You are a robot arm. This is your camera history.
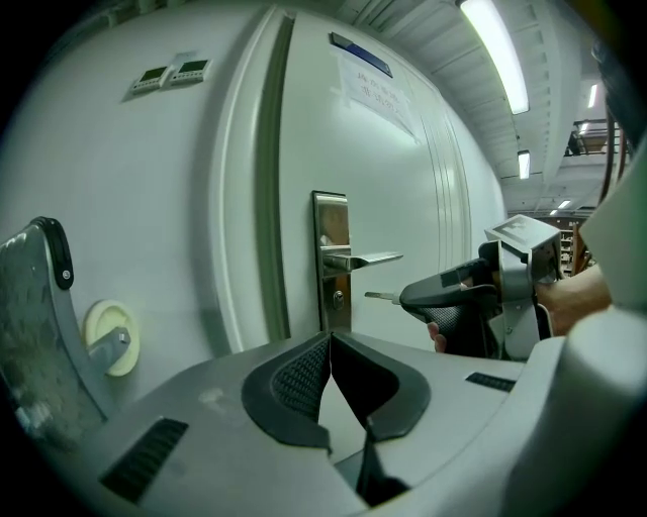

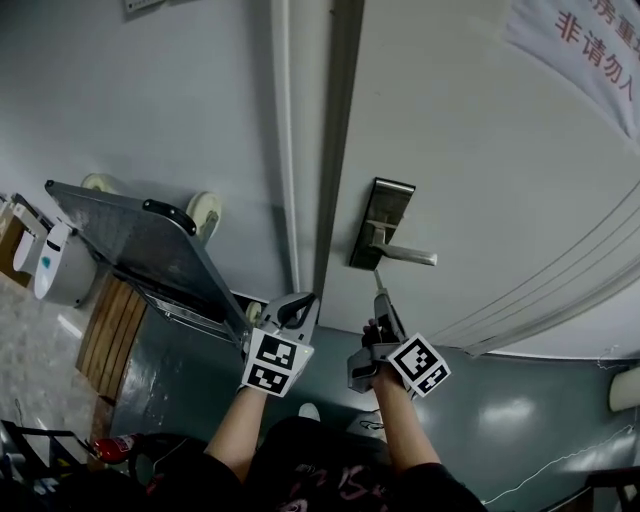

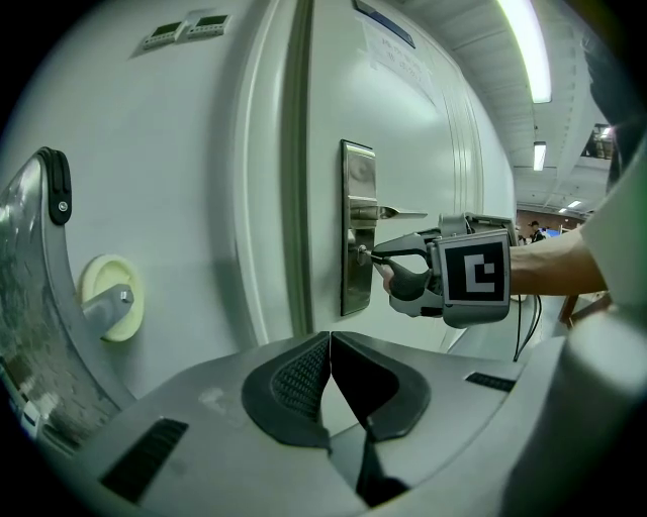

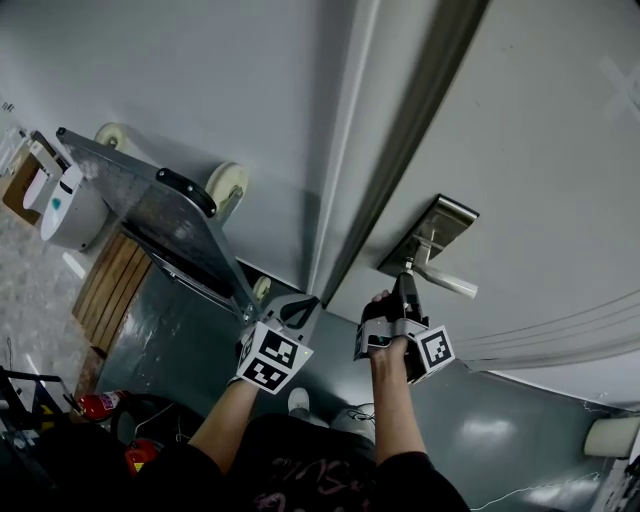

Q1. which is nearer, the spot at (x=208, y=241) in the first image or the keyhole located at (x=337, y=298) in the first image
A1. the spot at (x=208, y=241) in the first image

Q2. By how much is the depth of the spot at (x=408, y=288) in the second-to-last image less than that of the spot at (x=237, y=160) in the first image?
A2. 4.7 cm

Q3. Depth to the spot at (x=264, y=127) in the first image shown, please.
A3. 21.5 cm

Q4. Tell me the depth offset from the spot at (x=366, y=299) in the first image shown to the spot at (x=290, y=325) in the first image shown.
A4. -7.9 cm

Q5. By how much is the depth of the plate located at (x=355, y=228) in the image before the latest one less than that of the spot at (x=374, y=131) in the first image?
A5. 6.3 cm

